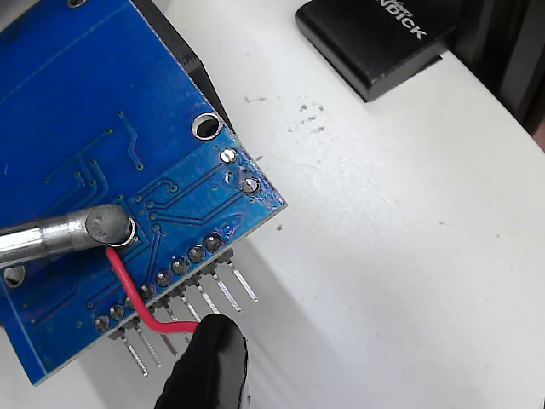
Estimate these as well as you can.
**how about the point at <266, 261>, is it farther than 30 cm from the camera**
No

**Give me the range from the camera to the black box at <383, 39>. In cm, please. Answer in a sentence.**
The black box at <383, 39> appears at a camera distance of 21.5 cm.

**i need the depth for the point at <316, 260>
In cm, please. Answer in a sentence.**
The point at <316, 260> has a depth from the camera of 20.9 cm.

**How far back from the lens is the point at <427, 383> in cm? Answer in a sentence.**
As far as I can tell, the point at <427, 383> is 19.1 cm from the camera.

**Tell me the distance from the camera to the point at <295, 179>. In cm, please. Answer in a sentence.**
The distance between the lens and the point at <295, 179> is 21.9 cm.

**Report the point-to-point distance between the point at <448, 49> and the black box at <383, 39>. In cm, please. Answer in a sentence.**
The estimated distance from the black box at <383, 39> to the point at <448, 49> is 3.2 cm.

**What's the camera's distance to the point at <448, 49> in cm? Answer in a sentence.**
The depth of the point at <448, 49> is 22.8 cm.

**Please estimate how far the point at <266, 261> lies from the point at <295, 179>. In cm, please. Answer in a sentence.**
Measured point to point, the point at <266, 261> and the point at <295, 179> are 3.2 cm apart.

